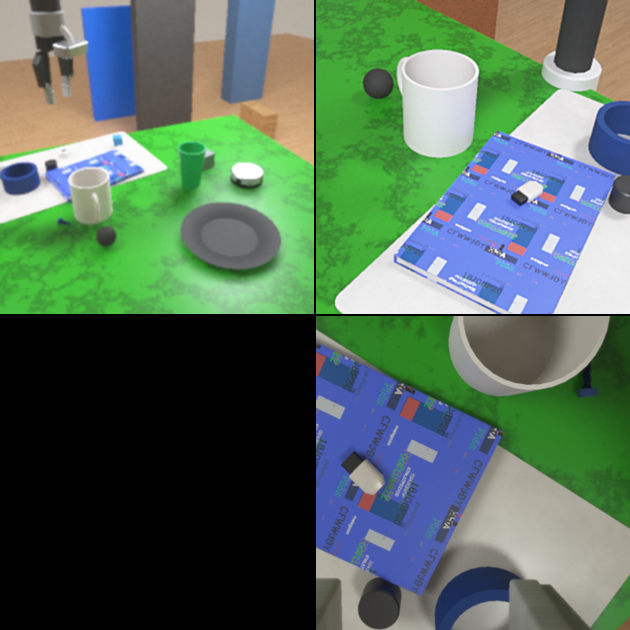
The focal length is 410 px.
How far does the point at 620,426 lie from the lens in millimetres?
370

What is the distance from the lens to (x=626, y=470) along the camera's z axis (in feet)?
1.234

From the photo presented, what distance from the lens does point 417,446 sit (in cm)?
33.8

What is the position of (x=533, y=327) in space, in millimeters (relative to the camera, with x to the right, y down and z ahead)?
(49, -120, 345)

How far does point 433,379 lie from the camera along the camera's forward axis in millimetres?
345

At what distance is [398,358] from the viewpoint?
1.113 ft

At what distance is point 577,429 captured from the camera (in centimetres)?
36.6

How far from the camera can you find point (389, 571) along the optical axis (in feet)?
1.153

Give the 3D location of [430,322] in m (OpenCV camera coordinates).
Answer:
(-0.036, -0.126, 0.338)

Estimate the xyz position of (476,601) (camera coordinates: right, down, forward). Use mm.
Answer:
(2, 101, 326)

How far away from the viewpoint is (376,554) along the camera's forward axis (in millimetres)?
348

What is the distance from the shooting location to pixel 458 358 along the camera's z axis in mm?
296
